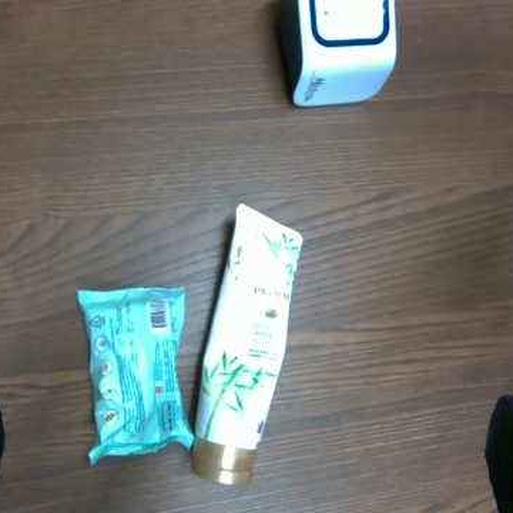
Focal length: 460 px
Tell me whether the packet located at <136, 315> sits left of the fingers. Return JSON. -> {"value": true}
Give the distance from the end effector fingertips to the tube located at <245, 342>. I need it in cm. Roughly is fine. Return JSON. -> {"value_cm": 27}
